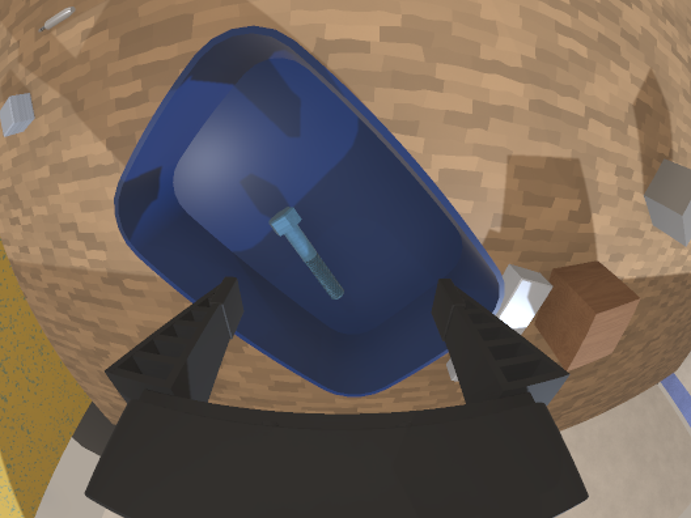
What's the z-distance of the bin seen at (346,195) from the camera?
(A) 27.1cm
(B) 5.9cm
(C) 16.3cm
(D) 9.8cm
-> C
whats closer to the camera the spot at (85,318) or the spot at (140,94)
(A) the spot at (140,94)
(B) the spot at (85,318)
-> A
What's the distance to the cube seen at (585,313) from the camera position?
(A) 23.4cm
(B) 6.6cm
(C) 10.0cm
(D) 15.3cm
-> D
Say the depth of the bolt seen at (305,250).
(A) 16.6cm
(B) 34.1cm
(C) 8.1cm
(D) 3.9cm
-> A
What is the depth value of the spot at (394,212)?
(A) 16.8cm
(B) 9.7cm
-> A
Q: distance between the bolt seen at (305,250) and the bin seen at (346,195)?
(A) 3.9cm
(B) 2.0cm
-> A
